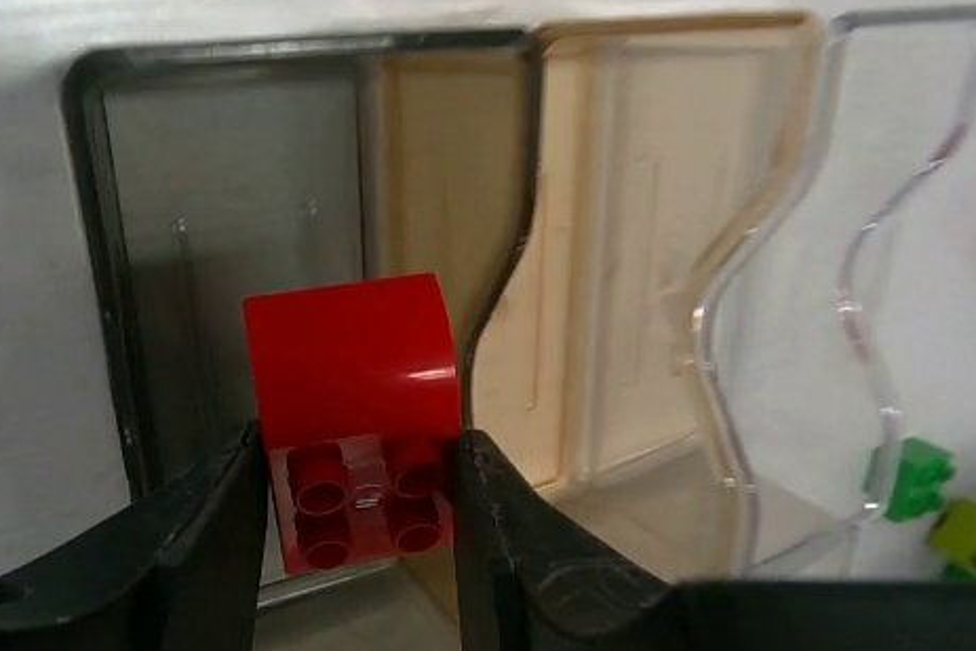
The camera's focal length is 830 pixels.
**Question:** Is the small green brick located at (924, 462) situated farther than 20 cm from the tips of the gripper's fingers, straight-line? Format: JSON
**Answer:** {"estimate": true}

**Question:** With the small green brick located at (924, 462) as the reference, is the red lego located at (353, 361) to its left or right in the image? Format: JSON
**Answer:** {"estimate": "left"}

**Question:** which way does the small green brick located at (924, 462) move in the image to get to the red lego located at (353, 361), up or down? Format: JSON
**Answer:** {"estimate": "up"}

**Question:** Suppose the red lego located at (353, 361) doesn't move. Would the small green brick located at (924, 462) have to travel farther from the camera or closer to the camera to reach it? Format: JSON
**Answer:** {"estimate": "closer"}

